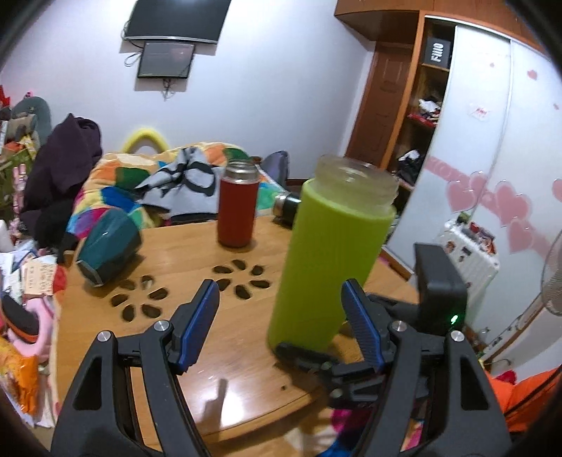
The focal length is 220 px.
Is the surface at (402, 148) further away from the camera than the surface at (385, 125)?
Nope
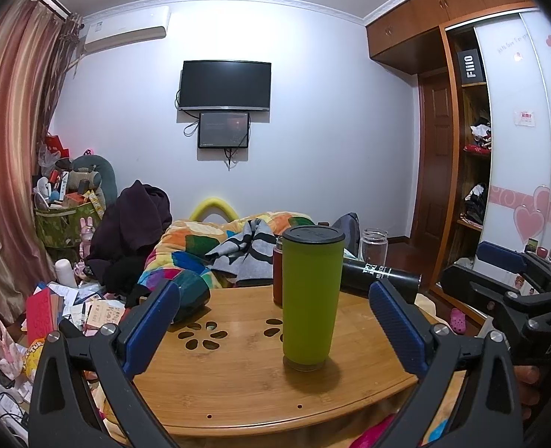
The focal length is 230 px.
Is the surface at (371, 200) further away from the camera than the surface at (299, 24)?
Yep
